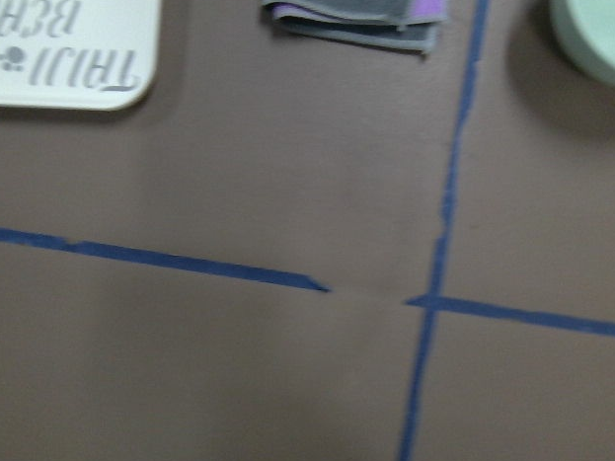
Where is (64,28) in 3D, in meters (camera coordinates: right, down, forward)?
(-0.178, -0.149, 0.333)

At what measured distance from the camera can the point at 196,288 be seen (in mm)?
328

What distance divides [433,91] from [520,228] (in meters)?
0.118

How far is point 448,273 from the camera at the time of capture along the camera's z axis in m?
0.329

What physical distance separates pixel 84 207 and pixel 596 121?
0.378 meters

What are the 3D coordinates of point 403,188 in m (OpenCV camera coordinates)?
(0.069, -0.031, 0.331)

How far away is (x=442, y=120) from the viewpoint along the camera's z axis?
33.2cm

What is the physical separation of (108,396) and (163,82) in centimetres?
23.0

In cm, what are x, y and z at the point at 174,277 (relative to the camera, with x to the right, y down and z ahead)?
(-9.6, 3.4, 32.9)

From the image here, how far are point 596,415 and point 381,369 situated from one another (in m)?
0.159

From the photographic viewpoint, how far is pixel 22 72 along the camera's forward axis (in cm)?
33.1

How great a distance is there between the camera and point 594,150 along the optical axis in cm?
33.1

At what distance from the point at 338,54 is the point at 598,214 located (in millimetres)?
222

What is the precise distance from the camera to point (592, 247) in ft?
1.084

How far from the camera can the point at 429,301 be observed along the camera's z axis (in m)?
0.328

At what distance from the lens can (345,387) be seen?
12.83 inches

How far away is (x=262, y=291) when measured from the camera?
32.8 cm

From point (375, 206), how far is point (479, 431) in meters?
0.177
